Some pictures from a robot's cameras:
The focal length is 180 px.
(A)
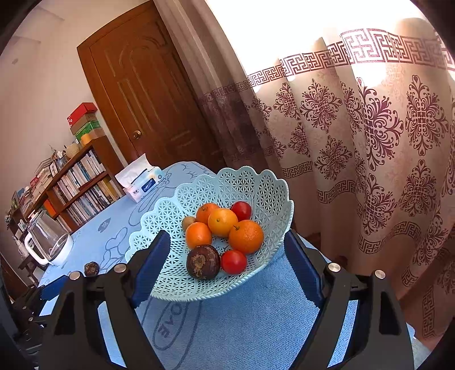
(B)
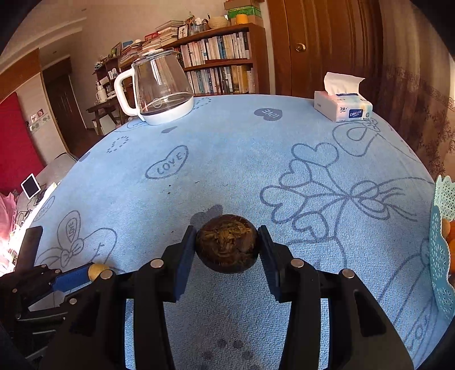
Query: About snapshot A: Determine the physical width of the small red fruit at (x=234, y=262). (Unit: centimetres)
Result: 2.7
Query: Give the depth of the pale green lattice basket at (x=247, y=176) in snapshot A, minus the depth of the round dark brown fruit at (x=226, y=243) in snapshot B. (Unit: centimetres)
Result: 16.2
